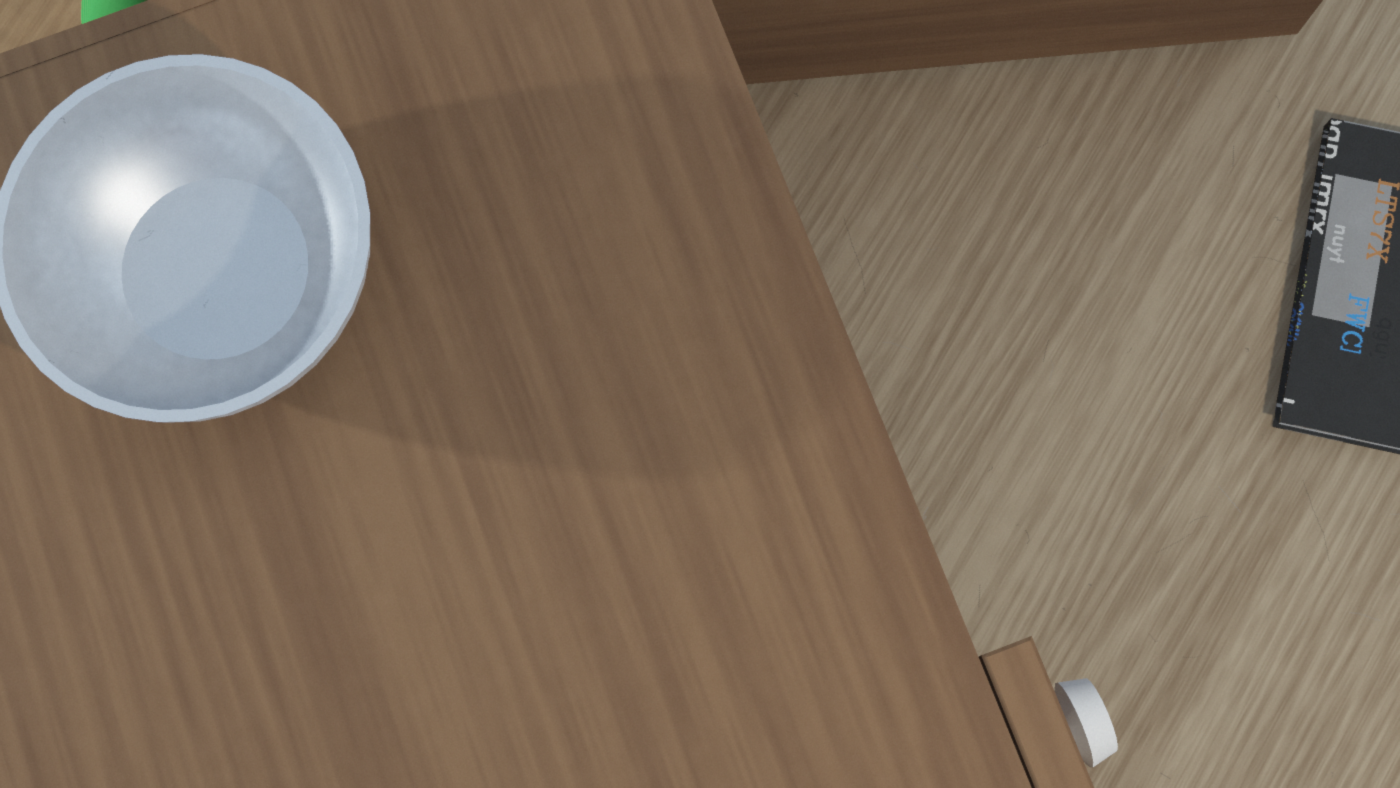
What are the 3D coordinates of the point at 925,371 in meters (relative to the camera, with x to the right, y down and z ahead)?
(0.085, -0.009, 0.710)

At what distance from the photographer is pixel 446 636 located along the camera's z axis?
1.595 feet

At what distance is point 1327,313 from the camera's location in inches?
27.56

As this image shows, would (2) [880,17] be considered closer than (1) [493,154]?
No

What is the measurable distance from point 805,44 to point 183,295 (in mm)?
282

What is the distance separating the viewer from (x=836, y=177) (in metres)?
0.725

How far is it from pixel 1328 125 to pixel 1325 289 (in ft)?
0.217

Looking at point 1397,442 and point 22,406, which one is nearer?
point 22,406

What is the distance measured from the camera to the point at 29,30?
159.0cm

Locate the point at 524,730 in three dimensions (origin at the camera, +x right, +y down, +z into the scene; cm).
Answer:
(-4.5, 8.6, 48.1)

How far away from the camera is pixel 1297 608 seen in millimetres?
689

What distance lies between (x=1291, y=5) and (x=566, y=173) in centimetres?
33.1

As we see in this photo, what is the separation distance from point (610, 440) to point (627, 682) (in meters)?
0.063

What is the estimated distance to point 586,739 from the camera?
48.0 cm

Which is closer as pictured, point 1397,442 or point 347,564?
point 347,564

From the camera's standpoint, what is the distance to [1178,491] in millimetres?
699

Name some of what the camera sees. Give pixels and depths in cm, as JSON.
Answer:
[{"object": "bowl", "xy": [182, 239], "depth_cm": 50.4}]

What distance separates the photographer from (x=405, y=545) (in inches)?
19.33
